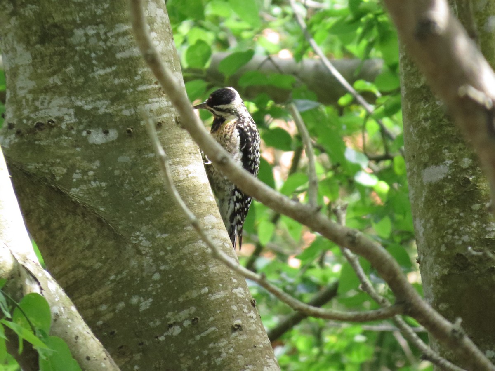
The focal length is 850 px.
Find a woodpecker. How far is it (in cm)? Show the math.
Location: (240, 150)
Opposite edges: (229, 87), (234, 247)
Span in pixels = √((234 - 229)² + (247 - 87)²) = 160 px
Actual span ≈ 19.0 cm
Depth = focal length · actual span / span in pixels = 850 · 19.0 / 160 = 100.9 cm
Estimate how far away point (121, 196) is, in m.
0.601
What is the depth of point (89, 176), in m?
0.604
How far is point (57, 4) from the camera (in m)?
0.625
